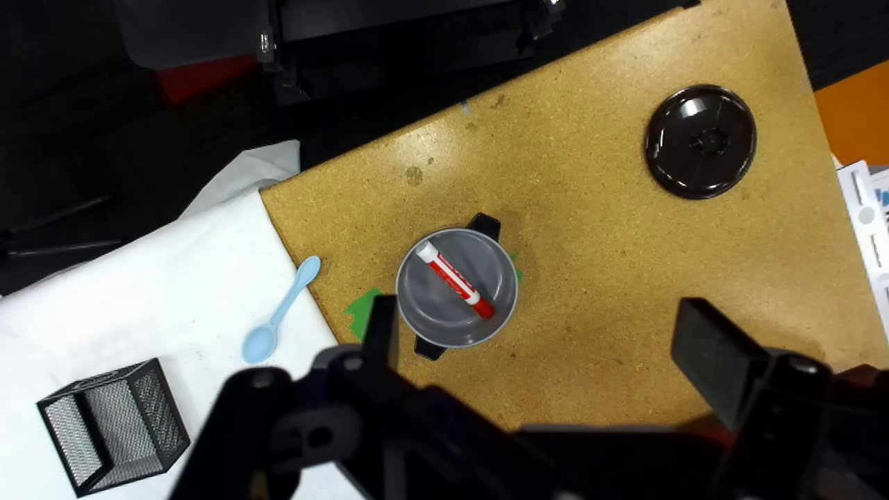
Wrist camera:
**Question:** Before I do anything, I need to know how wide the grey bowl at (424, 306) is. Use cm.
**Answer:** 13.3 centimeters

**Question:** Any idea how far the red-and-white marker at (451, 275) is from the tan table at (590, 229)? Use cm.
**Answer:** 17.1 centimeters

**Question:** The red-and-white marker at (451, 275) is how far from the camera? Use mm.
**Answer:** 522 millimeters

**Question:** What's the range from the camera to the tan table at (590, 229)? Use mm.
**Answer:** 570 millimeters

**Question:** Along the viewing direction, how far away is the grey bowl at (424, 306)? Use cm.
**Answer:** 57.3 centimeters

